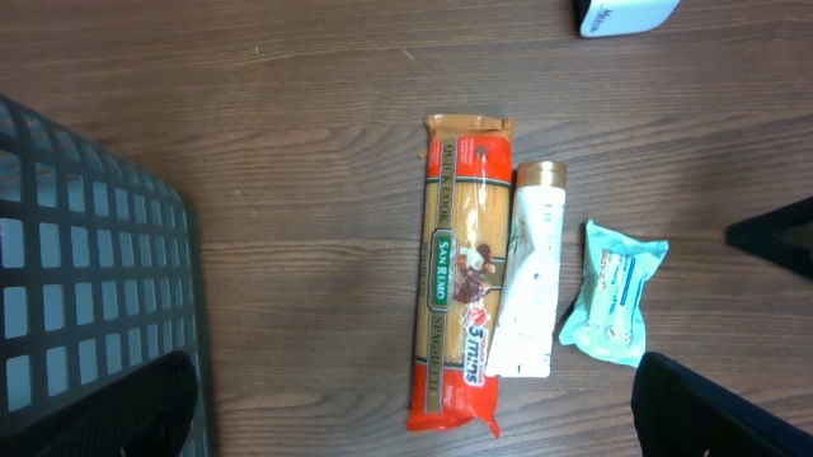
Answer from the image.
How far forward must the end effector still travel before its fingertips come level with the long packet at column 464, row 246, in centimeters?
28.3 centimeters.
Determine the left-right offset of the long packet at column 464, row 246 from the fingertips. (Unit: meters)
Right by 0.055 meters.
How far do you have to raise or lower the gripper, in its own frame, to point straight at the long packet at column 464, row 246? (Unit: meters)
Down by 0.119 meters.
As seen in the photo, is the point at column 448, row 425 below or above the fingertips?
Below.
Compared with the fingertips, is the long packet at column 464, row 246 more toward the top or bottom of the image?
Top.
